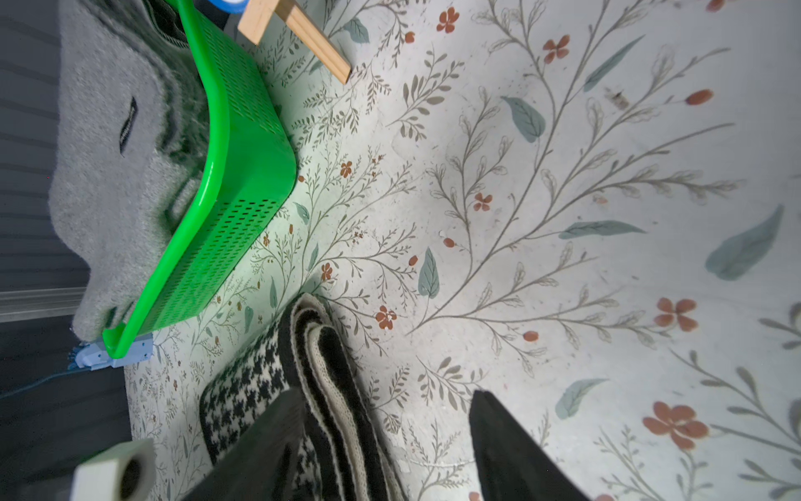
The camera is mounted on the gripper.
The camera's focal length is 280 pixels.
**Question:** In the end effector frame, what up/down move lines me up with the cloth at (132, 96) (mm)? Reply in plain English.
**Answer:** Jog 88 millimeters up.

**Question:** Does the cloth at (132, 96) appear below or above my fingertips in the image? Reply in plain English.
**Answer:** The cloth at (132, 96) appears above the fingertips in the image.

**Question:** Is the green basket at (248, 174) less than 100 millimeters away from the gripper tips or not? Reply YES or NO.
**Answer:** NO

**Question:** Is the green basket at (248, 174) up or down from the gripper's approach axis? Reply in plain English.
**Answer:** You'd move up.

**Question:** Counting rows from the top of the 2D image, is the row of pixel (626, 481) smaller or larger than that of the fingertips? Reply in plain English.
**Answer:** The row number is larger for pixel (626, 481).

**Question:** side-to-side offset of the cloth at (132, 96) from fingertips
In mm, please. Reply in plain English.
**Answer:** 237 millimeters left, roughly.

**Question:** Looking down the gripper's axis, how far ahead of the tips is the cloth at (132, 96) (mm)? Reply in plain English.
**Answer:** Around 220 millimeters forward.

